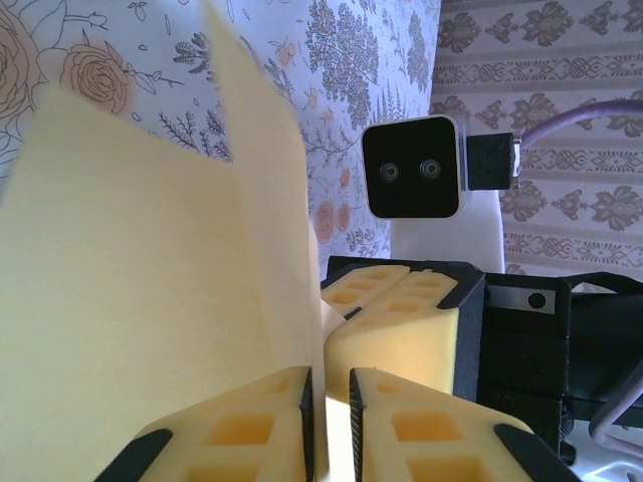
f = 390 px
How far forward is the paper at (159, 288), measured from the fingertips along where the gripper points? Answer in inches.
Approximately 3.0 in.

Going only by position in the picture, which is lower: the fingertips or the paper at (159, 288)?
The fingertips.

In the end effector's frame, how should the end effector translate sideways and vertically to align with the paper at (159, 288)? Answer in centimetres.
7.5 cm left, 2.1 cm down.

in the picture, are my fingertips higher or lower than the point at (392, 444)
Higher.

